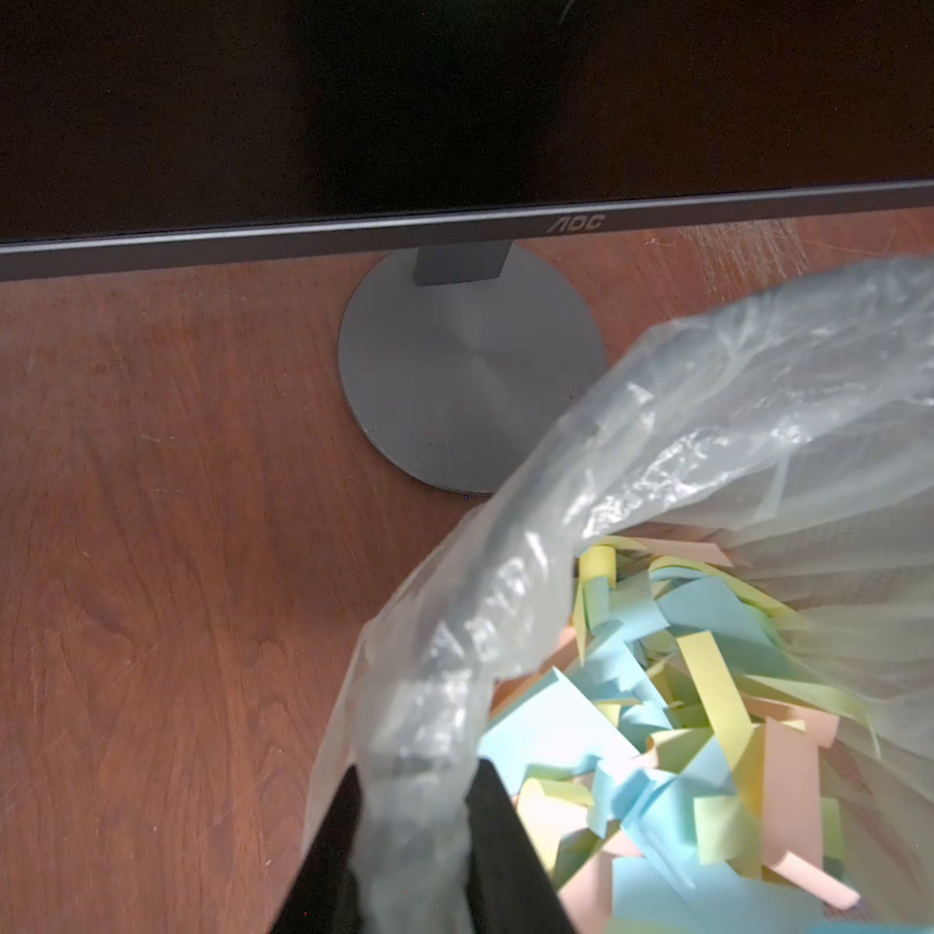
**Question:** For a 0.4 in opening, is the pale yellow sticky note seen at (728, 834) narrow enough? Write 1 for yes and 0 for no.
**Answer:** 0

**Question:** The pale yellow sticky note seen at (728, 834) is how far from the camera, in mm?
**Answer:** Around 174 mm

